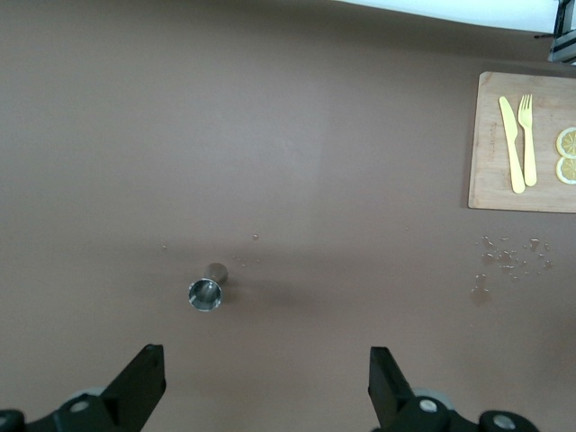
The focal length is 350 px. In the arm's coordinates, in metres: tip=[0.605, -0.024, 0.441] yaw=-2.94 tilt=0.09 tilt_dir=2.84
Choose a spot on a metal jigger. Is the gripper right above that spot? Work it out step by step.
Metal jigger: at (204, 292)
Spot straight below the gripper: (265, 223)
Gap right in the image ≈ -0.097 m
Gap up in the image ≈ -0.095 m
Image right, in the arm's axes = (cos(yaw), sin(yaw)) = (cos(-2.94), sin(-2.94)) = (-0.980, -0.200)
Image up, in the arm's axes = (-sin(yaw), cos(yaw)) = (0.200, -0.980)
Move = gap right × image right + gap up × image up = -0.097 × (-0.980, -0.200) + (-0.095) × (0.200, -0.980) = (0.076, 0.113) m
New position = tip + move = (0.605, -0.024) + (0.076, 0.113) = (0.681, 0.089) m
Length of the move = √(0.076² + 0.113²) = 0.136 m
Lined up (within 0.02 m)? 0.136 ≥ 0.02, so no
